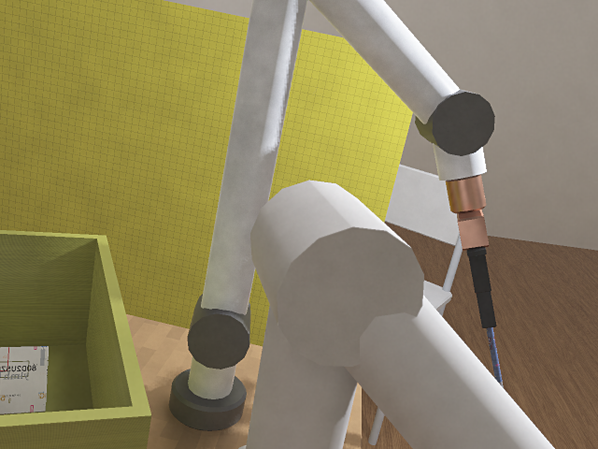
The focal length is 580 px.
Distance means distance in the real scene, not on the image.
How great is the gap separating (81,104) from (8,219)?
32.2 centimetres

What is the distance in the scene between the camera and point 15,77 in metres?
1.20

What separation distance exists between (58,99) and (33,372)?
2.422ft

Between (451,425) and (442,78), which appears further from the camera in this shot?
(442,78)

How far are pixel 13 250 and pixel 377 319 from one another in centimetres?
57.4

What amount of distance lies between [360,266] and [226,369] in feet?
1.37

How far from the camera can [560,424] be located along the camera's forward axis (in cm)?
228.7

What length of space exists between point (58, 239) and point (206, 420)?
12.22 inches

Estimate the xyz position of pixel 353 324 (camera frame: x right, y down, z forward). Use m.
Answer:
(0.035, 0.063, 0.370)

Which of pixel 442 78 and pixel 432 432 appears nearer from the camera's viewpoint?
pixel 432 432

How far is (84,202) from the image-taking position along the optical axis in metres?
1.26

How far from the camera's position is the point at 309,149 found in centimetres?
117.7

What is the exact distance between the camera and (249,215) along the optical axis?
65.7 cm

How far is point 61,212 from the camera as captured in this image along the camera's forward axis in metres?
1.27

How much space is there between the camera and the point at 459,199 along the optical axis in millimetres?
712

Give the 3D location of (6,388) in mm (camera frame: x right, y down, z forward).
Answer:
(-314, 176, 617)

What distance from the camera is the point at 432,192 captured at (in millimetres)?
2091

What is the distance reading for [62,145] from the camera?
122.8 cm

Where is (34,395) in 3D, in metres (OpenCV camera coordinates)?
(-0.288, 0.185, 0.626)

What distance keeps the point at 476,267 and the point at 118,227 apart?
82.9 cm
